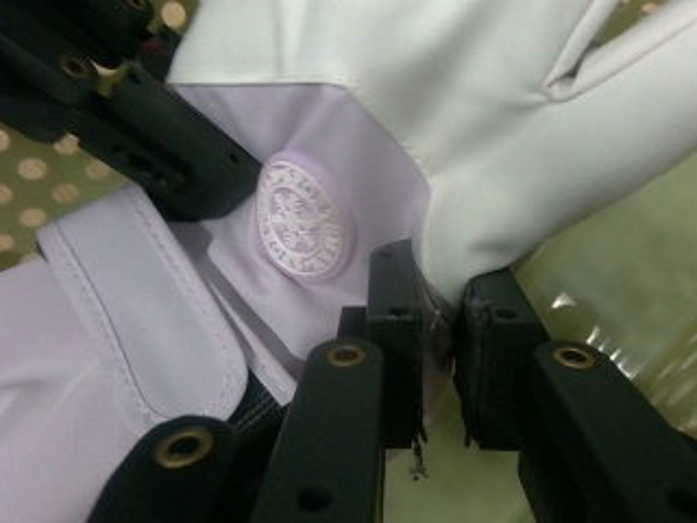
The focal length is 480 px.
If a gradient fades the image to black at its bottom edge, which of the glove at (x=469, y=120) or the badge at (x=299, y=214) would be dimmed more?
The badge
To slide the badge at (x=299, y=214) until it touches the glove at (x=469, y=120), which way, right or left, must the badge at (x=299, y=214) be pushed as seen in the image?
Right
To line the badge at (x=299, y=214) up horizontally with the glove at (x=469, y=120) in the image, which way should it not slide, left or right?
Left
